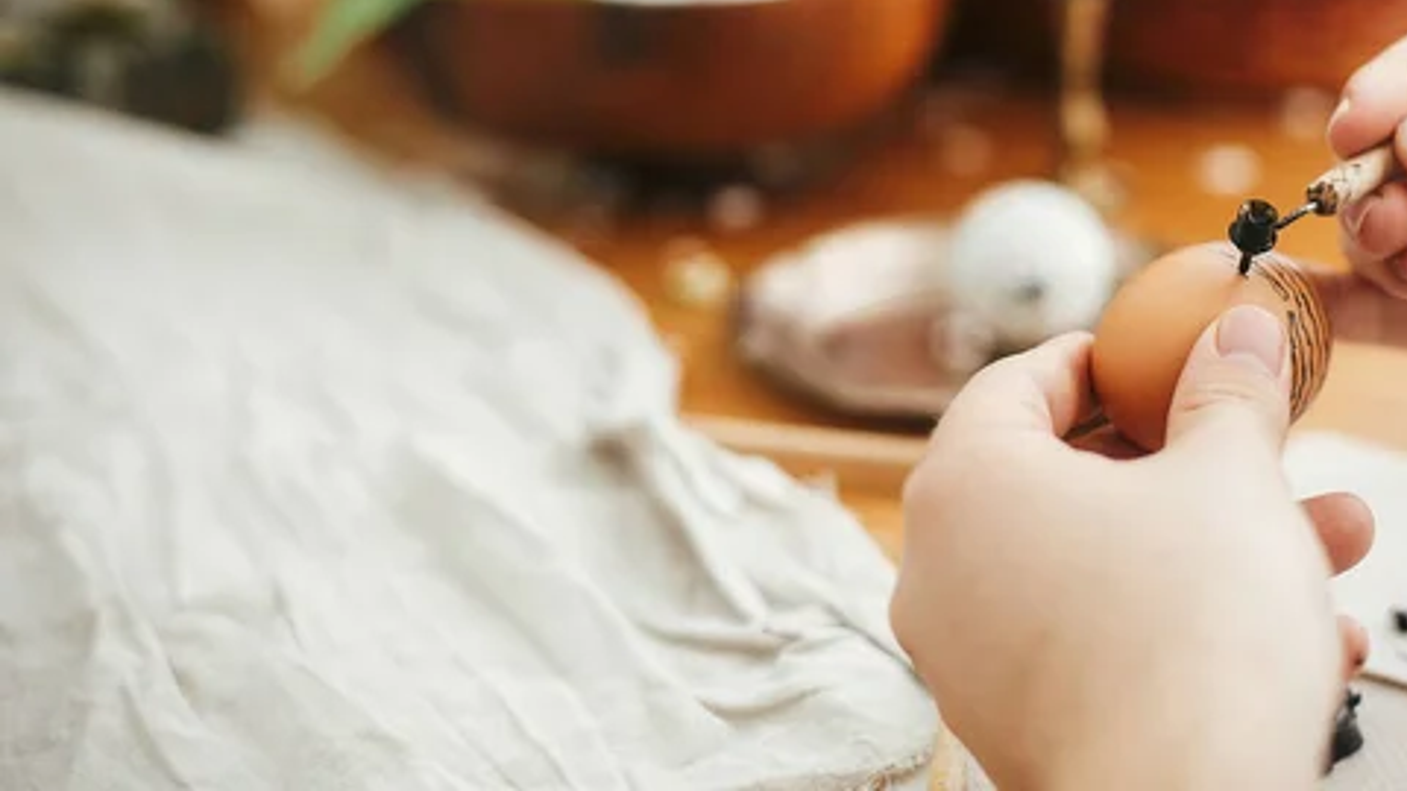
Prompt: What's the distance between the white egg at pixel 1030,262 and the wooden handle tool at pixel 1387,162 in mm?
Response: 194 mm

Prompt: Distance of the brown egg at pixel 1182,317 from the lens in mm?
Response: 660 mm

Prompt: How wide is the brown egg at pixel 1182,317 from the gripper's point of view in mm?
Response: 48 mm

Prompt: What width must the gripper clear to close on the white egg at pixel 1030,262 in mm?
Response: 51 mm

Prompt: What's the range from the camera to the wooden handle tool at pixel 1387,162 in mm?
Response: 699 mm

